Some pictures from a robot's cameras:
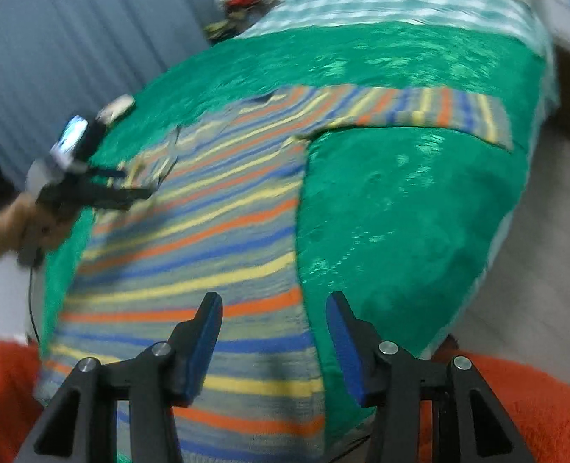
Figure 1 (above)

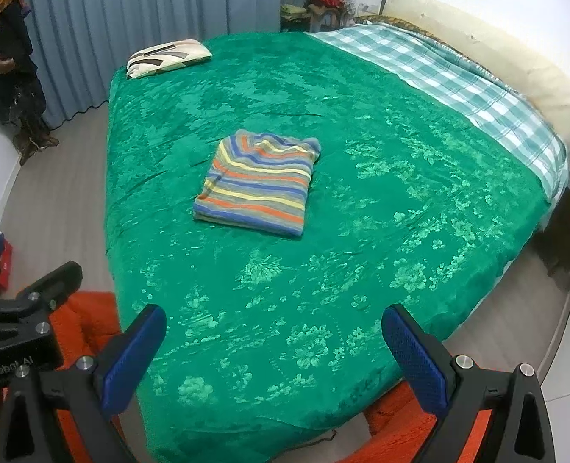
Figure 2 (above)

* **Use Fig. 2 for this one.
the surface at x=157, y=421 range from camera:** 238 mm
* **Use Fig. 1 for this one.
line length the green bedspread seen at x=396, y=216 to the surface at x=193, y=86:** 808 mm
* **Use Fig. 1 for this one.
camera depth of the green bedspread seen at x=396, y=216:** 179 mm
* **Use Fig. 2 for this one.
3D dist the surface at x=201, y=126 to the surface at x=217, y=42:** 999 mm
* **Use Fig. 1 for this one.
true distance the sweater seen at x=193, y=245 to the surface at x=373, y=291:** 178 mm
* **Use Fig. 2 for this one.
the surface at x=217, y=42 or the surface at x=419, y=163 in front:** The surface at x=419, y=163
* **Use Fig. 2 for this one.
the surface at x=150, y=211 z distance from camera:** 438 mm
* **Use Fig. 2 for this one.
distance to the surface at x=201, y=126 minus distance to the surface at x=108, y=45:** -729 mm
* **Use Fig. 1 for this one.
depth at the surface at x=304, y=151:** 260 mm
